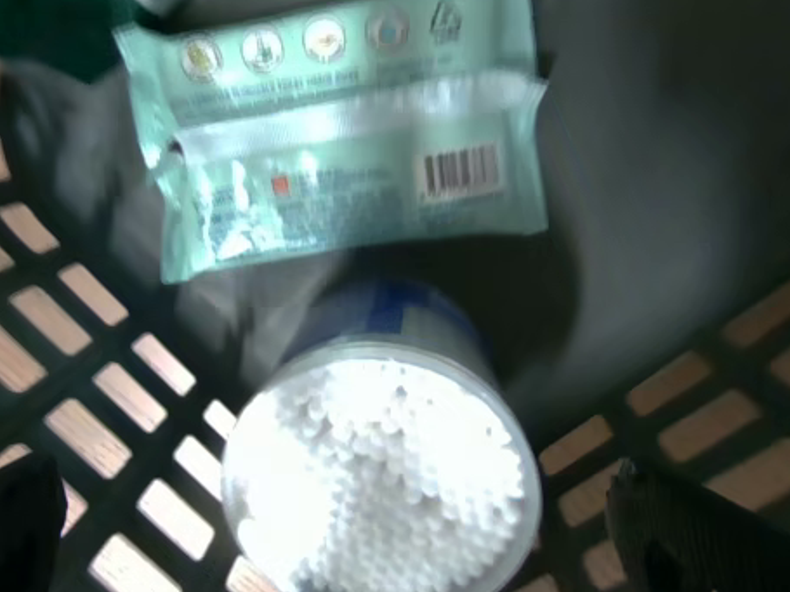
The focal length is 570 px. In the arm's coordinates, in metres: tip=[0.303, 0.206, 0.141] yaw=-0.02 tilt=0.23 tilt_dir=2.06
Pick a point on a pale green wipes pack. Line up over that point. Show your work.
Pale green wipes pack: at (335, 118)
Where the gripper would land: (348, 381)
Gap right in the picture ≈ -0.009 m
Gap up in the picture ≈ 0.063 m
Picture right, in the arm's axes = (cos(yaw), sin(yaw)) = (cos(-0.02), sin(-0.02)) = (1.000, -0.020)
Picture up, in the arm's axes = (-sin(yaw), cos(yaw)) = (0.020, 1.000)
Move = gap right × picture right + gap up × picture up = -0.009 × (1.000, -0.020) + 0.063 × (0.020, 1.000) = (-0.008, 0.063) m
Goal = tip + move = (0.303, 0.206) + (-0.008, 0.063) = (0.295, 0.269) m
Length of the move = √((-0.008)² + 0.063²) = 0.064 m
Already lined up (within 0.02 m)? 0.064 ≥ 0.02, so no
